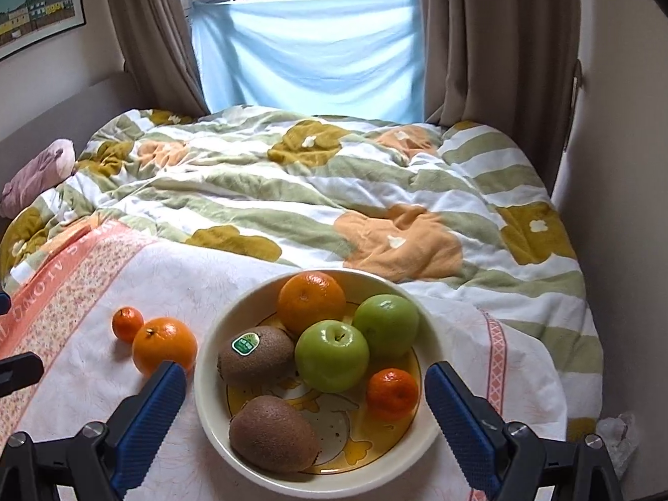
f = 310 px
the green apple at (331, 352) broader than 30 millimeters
yep
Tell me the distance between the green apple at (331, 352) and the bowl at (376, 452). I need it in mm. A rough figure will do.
85
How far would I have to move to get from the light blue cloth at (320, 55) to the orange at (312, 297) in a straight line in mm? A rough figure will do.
1363
